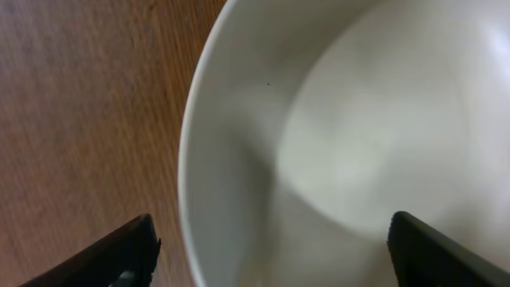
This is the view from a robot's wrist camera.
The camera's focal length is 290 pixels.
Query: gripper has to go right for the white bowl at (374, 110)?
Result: Yes
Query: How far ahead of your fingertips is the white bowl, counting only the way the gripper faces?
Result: Roughly 2.7 in
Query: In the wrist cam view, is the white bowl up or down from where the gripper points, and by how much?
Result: 0.5 in up
